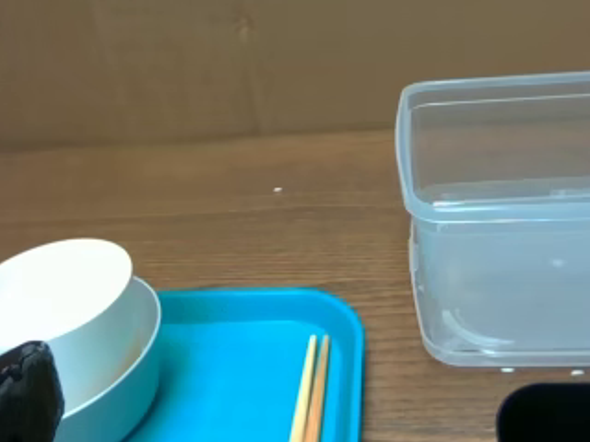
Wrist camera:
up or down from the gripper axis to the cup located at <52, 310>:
down
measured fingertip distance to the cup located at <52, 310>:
233 mm
